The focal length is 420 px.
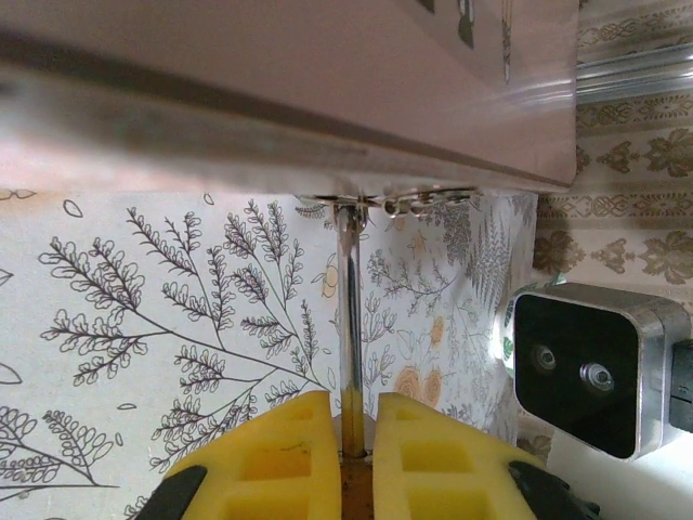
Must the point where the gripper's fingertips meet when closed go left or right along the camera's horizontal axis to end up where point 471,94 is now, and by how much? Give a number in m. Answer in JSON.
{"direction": "right", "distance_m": 0.019}

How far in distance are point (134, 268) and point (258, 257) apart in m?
0.044

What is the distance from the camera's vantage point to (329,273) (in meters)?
0.178

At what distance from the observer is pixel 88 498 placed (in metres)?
0.100

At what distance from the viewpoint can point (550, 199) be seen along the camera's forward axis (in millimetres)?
623

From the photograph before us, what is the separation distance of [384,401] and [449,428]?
16 mm

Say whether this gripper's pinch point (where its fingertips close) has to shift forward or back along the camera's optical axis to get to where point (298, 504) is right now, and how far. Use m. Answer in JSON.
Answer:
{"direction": "back", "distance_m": 0.037}

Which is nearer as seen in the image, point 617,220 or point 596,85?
point 617,220

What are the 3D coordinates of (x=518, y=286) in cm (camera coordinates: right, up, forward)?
(19.5, -3.0, 48.9)

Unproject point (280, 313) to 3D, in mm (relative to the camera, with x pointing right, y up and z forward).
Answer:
(-25, -19, 154)

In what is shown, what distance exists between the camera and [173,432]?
0.119 m

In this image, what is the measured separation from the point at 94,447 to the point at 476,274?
1.000 feet

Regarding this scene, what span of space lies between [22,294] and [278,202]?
0.082 meters

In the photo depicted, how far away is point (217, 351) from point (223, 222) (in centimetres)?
4.0

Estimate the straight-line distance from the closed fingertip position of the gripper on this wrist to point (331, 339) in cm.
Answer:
8.8

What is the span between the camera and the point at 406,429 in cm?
7.4

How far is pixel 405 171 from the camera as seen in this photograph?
6.0cm

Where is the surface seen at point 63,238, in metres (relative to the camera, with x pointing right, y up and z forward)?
(-0.064, 0.005, 0.093)

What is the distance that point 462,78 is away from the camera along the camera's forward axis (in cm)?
6.8

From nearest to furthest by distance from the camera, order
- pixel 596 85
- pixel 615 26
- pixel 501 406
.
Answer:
pixel 501 406 → pixel 615 26 → pixel 596 85

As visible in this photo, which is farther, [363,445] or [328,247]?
[328,247]

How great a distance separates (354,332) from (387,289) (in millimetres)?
141

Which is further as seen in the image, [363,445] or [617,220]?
[617,220]

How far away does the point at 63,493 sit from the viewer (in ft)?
0.314

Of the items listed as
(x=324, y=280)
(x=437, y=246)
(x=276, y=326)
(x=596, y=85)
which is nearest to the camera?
(x=276, y=326)

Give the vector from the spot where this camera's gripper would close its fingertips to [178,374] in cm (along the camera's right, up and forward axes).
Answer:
(-5.1, 0.2, 2.5)

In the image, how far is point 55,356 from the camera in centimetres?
9.3
